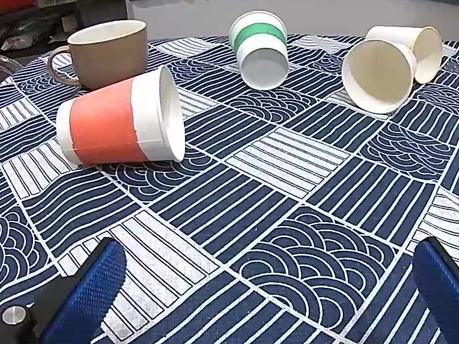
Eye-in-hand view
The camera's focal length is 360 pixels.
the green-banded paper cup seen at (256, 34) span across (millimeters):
57
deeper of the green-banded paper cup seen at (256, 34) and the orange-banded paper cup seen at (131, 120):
green-banded paper cup
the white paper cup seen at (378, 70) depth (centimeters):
34.5
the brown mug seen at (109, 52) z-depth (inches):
14.2
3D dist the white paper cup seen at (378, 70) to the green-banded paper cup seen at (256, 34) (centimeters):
14.0
